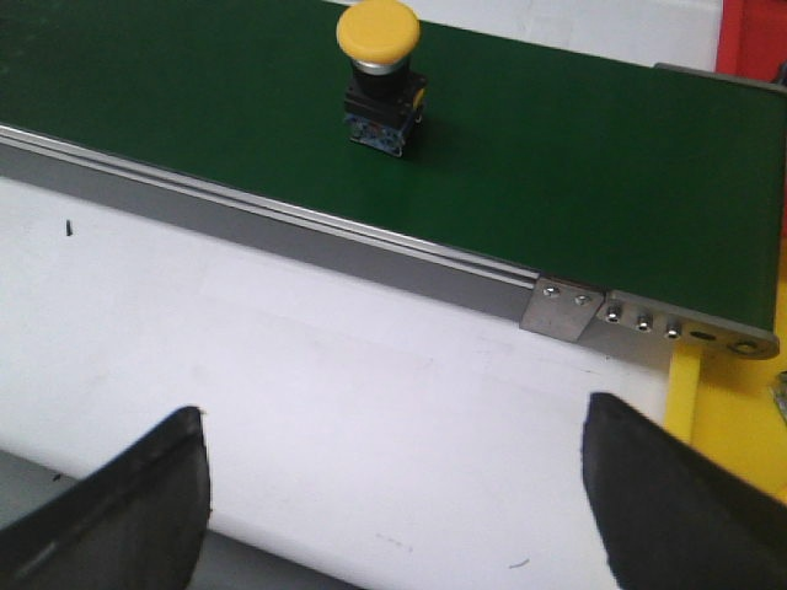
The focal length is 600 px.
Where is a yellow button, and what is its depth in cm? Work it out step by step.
Position in the image: (378, 31)
Opposite edges: (337, 32), (418, 32)
Size in the image = 418 − 337 = 81 px
Real size ≈ 3.7 cm
Distance = focal length × real size / size in the image = 600 × 3.7 / 81 = 27.4 cm
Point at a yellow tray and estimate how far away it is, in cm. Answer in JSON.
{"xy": [722, 412], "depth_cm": 33.3}
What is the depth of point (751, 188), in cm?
31.5
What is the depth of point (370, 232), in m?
0.32
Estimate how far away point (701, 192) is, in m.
0.32
